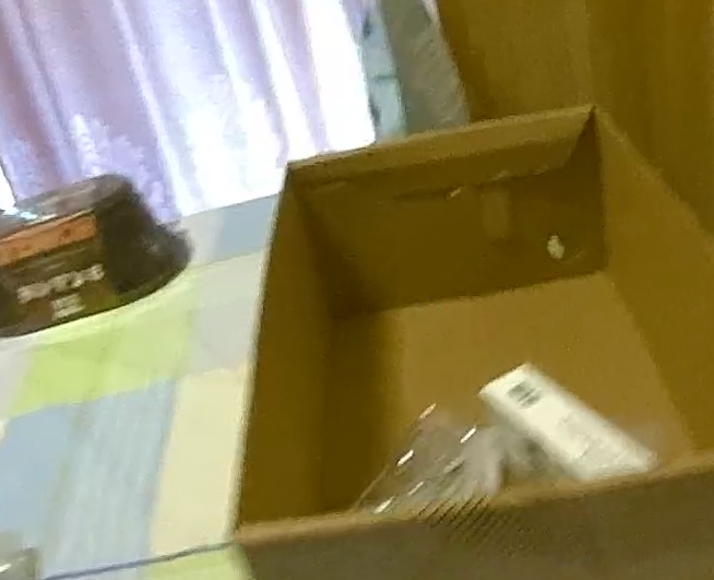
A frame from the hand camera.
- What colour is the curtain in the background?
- Pale purple
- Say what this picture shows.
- An open cardboard box holding a small white carton and some clear plastic sits on a patchwork-patterned cloth.
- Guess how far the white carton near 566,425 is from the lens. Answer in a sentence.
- The distance between the lens and the white carton near 566,425 is 13.8 in.
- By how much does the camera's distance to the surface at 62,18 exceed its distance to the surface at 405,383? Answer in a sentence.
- Behind the surface at 405,383, at a greater camera distance, sits the surface at 62,18, by 38.0 in.
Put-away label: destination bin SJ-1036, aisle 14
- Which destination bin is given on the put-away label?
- The destination bin is SJ-1036.
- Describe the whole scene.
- A large open cardboard box stands on a table covered with a cloth of blue, green and cream patches, and inside it are a small white carton and some crumpled clear plastic. To the left is a dark container with an orange and black label. Behind them, light comes through a pale purple curtain, with a brown surface at the upper right.
